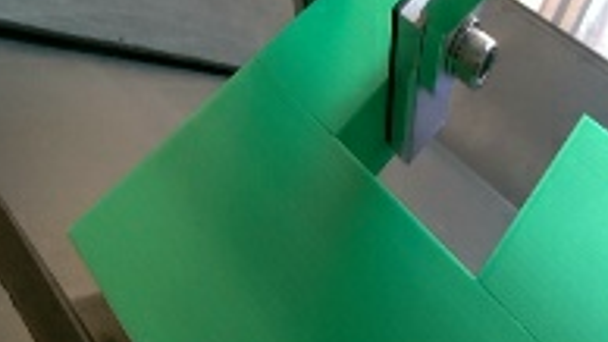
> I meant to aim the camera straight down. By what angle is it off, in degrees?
About 71 deg
